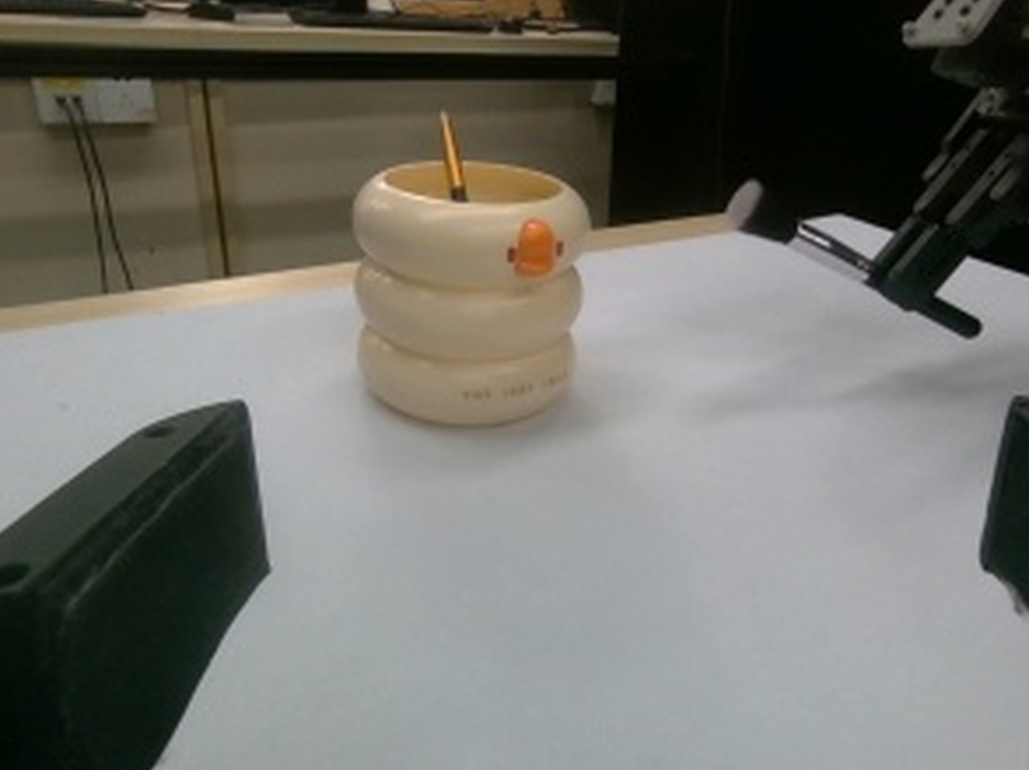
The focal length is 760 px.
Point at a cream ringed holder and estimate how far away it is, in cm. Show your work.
Position in the image: (467, 302)
Endpoints: (355, 292), (579, 292)
Apparent span = 579 - 355 = 224 px
Actual span ~ 9.7 cm
Depth = focal length * actual span / apparent span = 760 * 9.7 / 224 = 32.9 cm
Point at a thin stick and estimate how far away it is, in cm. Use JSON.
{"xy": [449, 152], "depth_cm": 35.6}
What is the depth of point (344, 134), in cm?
155.4
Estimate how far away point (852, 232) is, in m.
0.669
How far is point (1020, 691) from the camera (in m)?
0.226
